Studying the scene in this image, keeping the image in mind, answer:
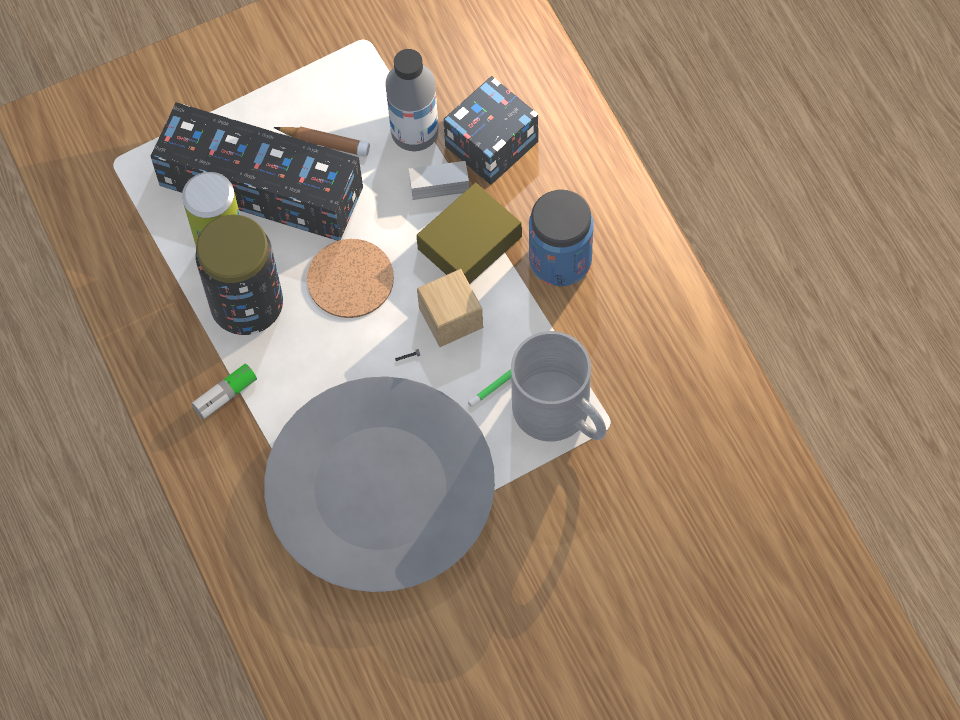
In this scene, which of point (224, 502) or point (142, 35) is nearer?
point (224, 502)

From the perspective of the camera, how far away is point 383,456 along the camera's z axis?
2.385m

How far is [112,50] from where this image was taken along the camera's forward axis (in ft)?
11.707

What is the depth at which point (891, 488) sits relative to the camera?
3.241 meters

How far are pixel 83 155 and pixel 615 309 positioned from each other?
1.997 feet

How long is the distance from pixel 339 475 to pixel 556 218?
344 mm

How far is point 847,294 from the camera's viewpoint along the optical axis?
3367 mm

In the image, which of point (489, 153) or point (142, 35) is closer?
point (489, 153)

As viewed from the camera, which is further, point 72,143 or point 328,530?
point 72,143

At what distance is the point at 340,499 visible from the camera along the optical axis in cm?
236.6

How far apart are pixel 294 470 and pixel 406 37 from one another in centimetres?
53.5

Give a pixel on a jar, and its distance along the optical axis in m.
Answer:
(239, 274), 2.328 m

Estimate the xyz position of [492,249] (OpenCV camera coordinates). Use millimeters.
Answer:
(13, -116, 2448)

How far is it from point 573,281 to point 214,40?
504mm

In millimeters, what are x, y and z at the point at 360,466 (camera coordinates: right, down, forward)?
(-122, 109, 2381)

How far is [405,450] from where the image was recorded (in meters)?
2.387

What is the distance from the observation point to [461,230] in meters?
2.456

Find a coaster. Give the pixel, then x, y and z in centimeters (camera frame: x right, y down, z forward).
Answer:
[350, 278], at (-13.8, -8.7, 247.0)

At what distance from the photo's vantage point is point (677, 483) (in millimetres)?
2370
